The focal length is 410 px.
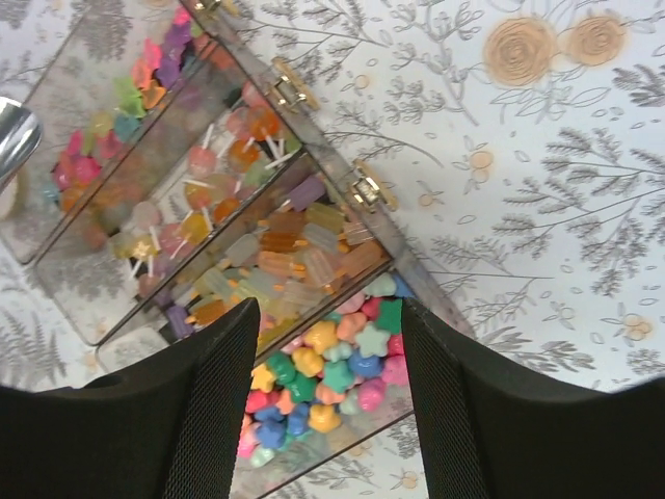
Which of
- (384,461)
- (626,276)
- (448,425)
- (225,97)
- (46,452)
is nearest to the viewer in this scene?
(46,452)

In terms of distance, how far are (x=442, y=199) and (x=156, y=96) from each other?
225mm

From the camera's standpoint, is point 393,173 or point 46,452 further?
point 393,173

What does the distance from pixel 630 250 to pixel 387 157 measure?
0.524 ft

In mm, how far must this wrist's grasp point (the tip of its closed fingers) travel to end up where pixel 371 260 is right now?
129

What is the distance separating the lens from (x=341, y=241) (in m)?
0.278

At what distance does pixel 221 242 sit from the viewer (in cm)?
30.7

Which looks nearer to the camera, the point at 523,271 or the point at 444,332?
the point at 444,332

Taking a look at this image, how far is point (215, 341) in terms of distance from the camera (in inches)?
3.92

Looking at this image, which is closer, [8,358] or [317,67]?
[317,67]

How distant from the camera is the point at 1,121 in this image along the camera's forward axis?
0.217 metres

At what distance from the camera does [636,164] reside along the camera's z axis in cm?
23.6

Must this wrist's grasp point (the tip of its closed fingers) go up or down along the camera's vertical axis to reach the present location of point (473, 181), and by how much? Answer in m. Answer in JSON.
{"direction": "up", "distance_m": 0.066}

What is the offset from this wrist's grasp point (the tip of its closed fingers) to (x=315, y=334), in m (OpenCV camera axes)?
(-0.010, 0.035, 0.127)

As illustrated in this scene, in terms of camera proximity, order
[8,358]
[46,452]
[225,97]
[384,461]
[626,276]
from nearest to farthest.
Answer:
[46,452] → [626,276] → [225,97] → [384,461] → [8,358]

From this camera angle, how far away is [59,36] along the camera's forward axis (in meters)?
0.330

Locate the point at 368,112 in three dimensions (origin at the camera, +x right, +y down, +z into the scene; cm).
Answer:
(2.4, -9.5, 27.3)

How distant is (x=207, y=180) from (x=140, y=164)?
0.162 feet

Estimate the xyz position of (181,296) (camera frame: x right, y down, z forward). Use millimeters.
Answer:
(-127, 36, 340)

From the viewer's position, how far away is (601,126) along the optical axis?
0.238 m

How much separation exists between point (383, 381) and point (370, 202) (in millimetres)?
121

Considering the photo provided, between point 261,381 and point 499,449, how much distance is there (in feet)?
0.838

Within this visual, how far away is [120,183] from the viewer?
0.302m

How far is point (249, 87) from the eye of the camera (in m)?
0.287

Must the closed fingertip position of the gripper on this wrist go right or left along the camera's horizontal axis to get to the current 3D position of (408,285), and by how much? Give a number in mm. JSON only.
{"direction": "right", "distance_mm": 42}

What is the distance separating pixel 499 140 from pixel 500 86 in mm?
32

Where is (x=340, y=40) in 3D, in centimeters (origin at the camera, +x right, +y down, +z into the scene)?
(0.5, -14.2, 27.0)
